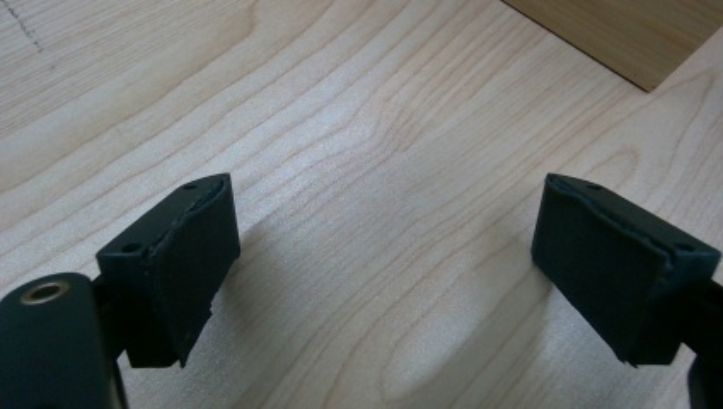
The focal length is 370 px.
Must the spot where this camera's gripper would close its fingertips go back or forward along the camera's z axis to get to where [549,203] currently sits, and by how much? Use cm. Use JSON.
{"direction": "back", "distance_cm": 2.6}

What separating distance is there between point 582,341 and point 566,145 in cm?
5.8

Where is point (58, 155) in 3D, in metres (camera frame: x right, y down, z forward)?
(-0.091, -0.015, 0.110)

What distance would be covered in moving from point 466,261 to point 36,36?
0.165 metres

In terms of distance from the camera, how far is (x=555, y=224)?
81 mm

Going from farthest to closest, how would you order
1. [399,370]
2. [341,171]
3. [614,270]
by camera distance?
[341,171]
[399,370]
[614,270]

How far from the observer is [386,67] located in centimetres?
12.6

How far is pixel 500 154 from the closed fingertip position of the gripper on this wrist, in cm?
3.9

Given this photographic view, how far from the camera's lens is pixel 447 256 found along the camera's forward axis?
0.326 feet

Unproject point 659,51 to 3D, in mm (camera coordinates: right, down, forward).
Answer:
(91, -47, 112)

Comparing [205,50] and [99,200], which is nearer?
[99,200]

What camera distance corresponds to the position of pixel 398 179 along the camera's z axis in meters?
0.108

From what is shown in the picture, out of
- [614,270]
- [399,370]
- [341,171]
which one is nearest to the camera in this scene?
[614,270]

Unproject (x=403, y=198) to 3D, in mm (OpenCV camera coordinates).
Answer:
(12, -2, 106)

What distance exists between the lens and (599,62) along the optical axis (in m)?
0.128

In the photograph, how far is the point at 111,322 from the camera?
6.1 centimetres

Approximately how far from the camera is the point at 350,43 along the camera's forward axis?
13.0cm

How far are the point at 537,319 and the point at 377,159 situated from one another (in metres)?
0.061

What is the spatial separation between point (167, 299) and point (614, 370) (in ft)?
0.330

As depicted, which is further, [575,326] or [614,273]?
[575,326]

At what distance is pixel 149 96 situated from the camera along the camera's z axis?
120mm

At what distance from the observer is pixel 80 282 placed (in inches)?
2.41

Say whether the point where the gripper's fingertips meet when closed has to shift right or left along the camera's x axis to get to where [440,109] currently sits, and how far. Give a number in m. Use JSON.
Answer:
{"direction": "right", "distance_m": 0.021}

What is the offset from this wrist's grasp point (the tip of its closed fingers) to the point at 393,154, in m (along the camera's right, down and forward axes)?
(0.005, -0.011, 0.004)

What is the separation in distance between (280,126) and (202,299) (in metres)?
0.060

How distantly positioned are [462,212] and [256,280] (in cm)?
5.9
